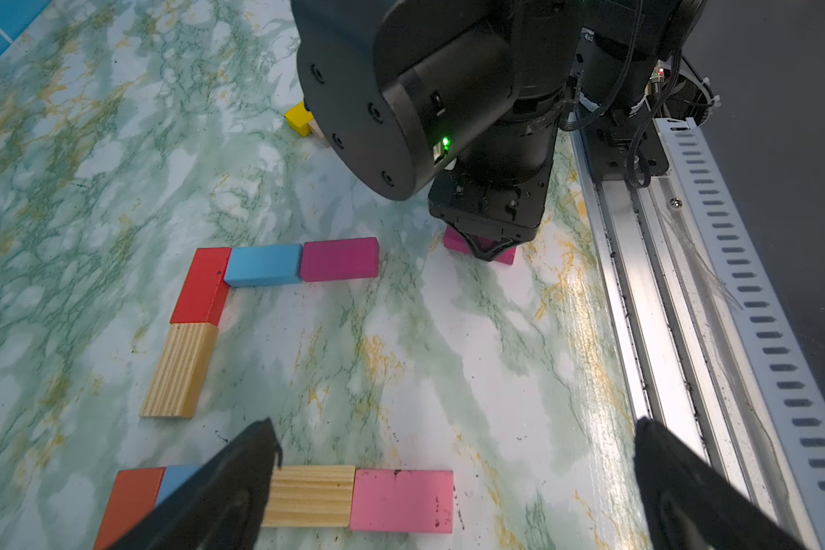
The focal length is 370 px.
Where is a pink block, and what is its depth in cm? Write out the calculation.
Position in the image: (404, 501)
Opposite edges: (353, 499), (452, 502)
Apparent size = sqrt((452 - 353)**2 + (502 - 499)**2) = 99 px
True size ~ 5.9 cm
Distance from the camera = focal length * true size / apparent size = 370 * 5.9 / 99 = 22.1 cm
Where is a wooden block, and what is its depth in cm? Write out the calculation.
Position in the image: (175, 390)
Opposite edges: (158, 364), (204, 378)
Apparent size = sqrt((204 - 158)**2 + (378 - 364)**2) = 48 px
True size ~ 3.3 cm
Distance from the camera = focal length * true size / apparent size = 370 * 3.3 / 48 = 25.4 cm
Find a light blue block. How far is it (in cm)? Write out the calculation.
Position in the image: (264, 265)
Opposite edges: (227, 267), (299, 263)
Apparent size = sqrt((299 - 227)**2 + (267 - 263)**2) = 72 px
True size ~ 5.9 cm
Distance from the camera = focal length * true size / apparent size = 370 * 5.9 / 72 = 30.3 cm
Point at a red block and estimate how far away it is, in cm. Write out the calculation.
Position in the image: (201, 301)
Opposite edges: (185, 280), (226, 293)
Apparent size = sqrt((226 - 185)**2 + (293 - 280)**2) = 43 px
True size ~ 3.5 cm
Distance from the camera = focal length * true size / apparent size = 370 * 3.5 / 43 = 30.1 cm
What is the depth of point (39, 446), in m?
0.26
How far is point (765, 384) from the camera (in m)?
0.26
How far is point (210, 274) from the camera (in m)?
0.30
